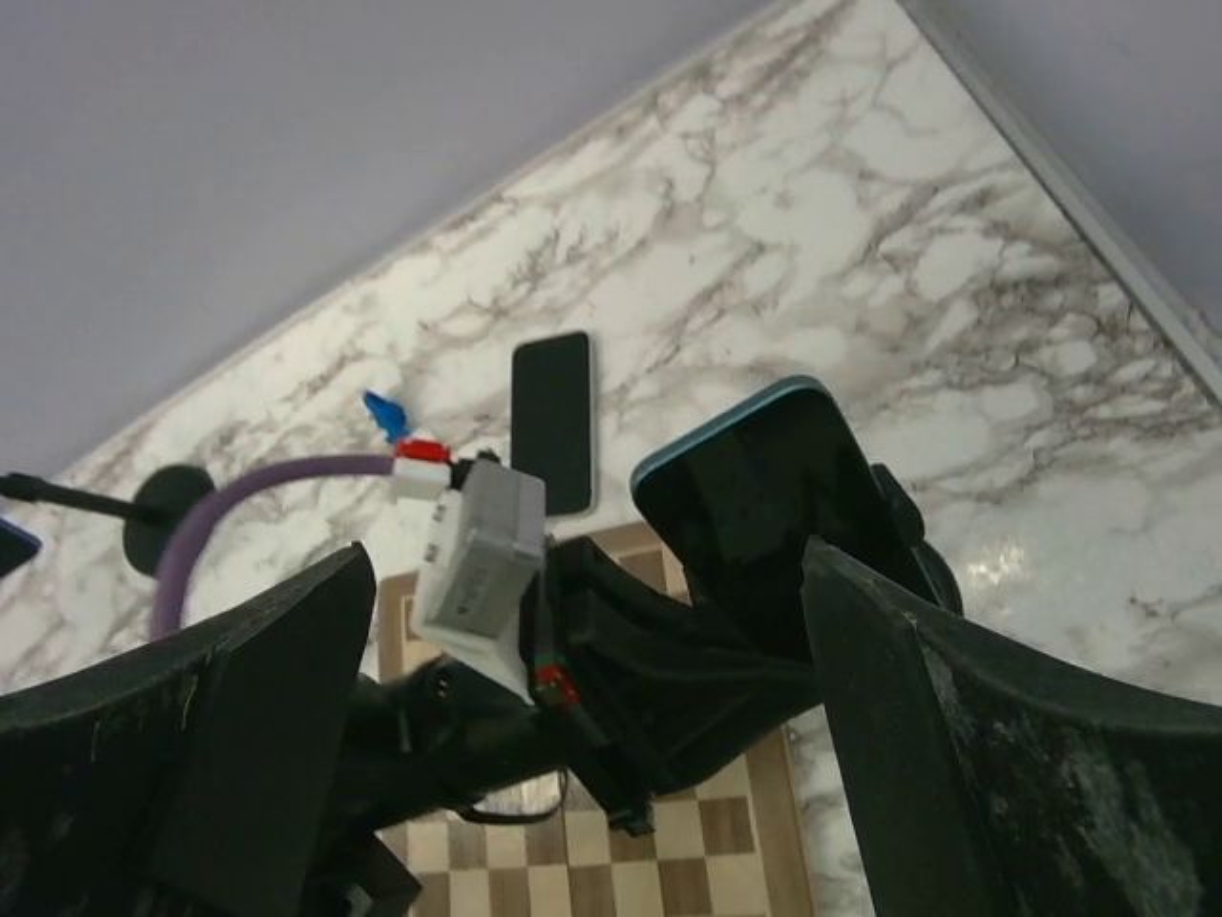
lens-to-chessboard distance (mm):
428
camera depth of the phone at pixel <554, 371> (mm):
583
the phone at pixel <554, 371> size along longest axis (mm):
140
